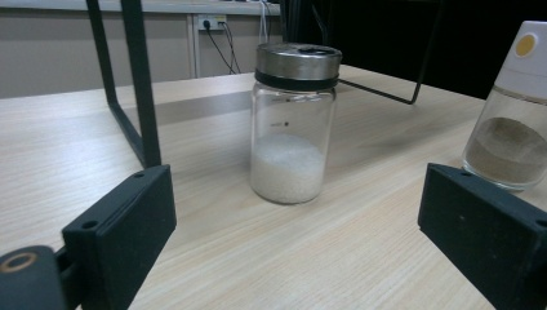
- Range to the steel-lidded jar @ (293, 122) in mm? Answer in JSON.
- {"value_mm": 220}
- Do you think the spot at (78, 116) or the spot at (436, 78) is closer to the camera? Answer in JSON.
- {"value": "spot at (78, 116)"}
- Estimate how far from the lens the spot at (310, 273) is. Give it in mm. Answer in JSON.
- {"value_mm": 190}
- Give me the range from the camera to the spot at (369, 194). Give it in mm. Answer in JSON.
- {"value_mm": 278}
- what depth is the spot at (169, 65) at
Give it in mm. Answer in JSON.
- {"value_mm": 1341}
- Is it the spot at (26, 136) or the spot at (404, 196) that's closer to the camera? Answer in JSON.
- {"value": "spot at (404, 196)"}
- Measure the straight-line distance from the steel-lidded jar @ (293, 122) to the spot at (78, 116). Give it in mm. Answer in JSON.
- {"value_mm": 344}
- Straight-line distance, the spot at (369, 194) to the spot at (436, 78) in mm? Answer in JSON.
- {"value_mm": 819}
